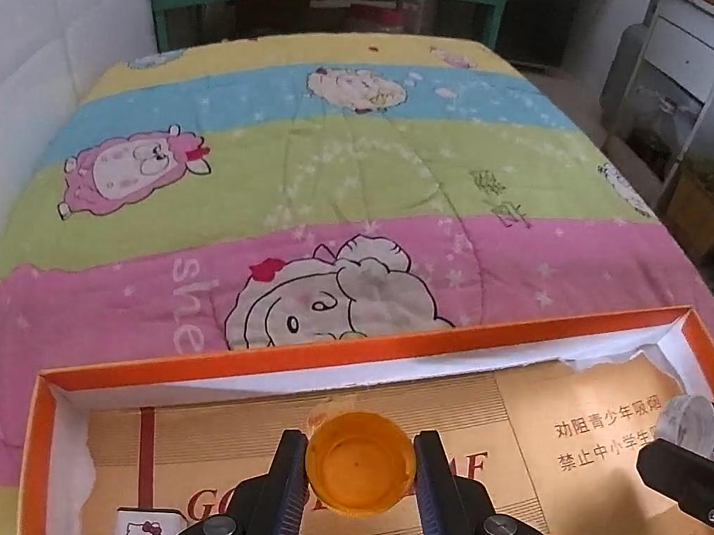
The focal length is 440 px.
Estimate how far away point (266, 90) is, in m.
0.337
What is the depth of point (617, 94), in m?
1.292
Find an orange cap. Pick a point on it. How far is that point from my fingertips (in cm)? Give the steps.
Where the fingertips would meet: pixel (363, 444), depth ≈ 13.1 cm
Orange cap: pixel (358, 459), depth ≈ 12.2 cm
Forward = object depth - fingertip depth = 12.2 - 13.1 = -0.9 cm
Right of the fingertips ≈ -0.1 cm
Down from the fingertips ≈ 0.2 cm
Straight-line distance = √(forward² + right² + down²) = √((-0.9)² + (-0.1)² + 0.2²) = 0.9 cm
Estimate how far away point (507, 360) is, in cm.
18.1
